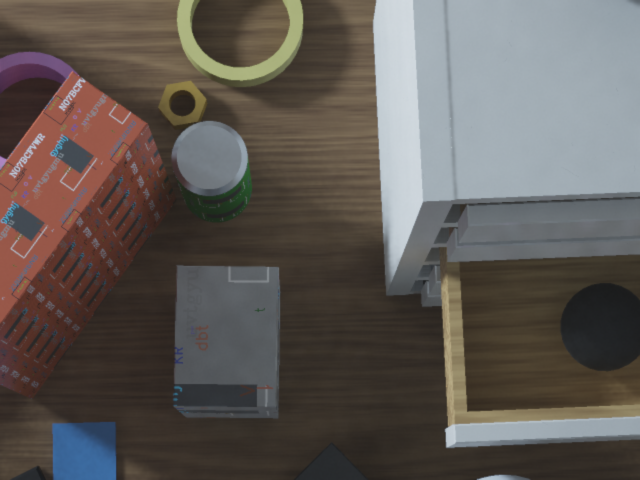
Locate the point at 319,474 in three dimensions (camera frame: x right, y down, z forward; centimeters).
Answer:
(0.0, 16.8, 142.5)

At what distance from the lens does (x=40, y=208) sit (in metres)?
1.216

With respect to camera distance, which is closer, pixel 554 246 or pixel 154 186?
pixel 554 246

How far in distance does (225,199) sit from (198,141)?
51 millimetres

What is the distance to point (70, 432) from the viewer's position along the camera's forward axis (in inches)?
58.49

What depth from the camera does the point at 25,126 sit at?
1.522m

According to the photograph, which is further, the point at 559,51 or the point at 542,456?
the point at 542,456

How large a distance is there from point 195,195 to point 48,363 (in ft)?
0.577

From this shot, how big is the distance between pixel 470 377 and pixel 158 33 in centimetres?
40.4

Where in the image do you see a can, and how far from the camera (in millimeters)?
[212, 171], 1383 millimeters

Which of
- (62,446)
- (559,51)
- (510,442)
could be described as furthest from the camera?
(62,446)

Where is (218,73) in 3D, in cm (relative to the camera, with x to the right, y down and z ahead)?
(-7.7, -12.6, 150.5)

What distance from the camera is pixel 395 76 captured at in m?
1.267

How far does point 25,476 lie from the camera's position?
147.1 cm

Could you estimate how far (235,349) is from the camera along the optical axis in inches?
53.13

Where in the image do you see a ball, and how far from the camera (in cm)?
(602, 327), 125.4 cm

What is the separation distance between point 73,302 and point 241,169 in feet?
0.490

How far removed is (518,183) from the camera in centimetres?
106.2

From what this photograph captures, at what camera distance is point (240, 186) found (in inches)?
55.41
